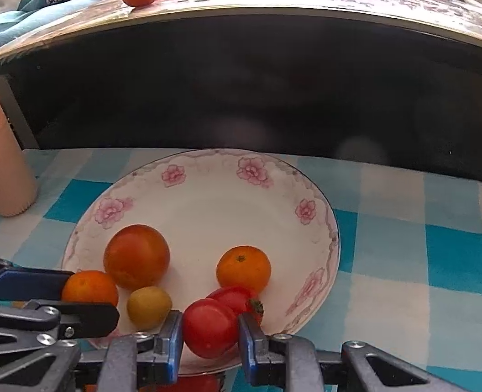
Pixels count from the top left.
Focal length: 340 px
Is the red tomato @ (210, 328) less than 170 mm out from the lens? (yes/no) yes
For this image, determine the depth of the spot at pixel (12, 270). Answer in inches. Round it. approx. 6 in
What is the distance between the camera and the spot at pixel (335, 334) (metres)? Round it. approx. 0.19 m
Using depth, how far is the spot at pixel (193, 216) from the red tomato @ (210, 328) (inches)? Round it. approx. 6 in
